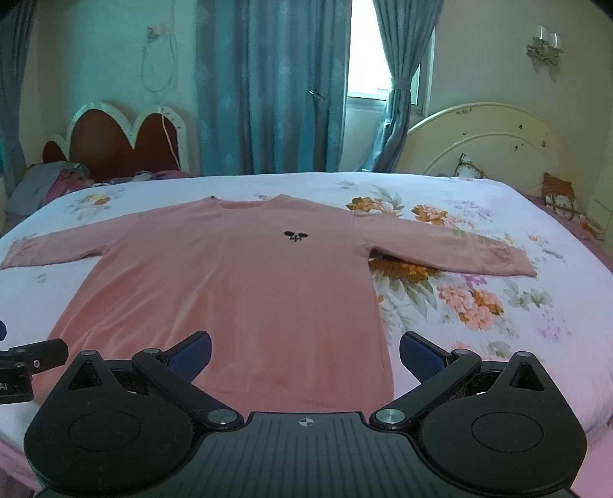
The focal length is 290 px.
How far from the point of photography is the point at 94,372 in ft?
0.22

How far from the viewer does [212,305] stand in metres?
0.37

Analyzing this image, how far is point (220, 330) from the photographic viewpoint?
33.8 cm

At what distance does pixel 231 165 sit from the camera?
157.4cm

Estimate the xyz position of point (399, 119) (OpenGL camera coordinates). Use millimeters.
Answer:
(523, 825, -1391)

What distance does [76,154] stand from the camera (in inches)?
57.82

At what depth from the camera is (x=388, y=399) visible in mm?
266

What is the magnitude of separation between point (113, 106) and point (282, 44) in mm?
1165

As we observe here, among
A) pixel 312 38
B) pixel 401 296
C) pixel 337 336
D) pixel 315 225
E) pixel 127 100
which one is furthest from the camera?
pixel 127 100

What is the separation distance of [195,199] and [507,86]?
6.529 feet

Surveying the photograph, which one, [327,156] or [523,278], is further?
[327,156]

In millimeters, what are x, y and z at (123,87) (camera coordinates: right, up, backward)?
(-1187, 1170, -1305)

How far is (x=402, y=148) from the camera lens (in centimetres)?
148.9

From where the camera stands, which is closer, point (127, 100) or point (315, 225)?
point (315, 225)

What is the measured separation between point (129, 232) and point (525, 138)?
7.324 feet

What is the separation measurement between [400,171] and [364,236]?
1278 mm

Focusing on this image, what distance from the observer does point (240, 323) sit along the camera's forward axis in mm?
350
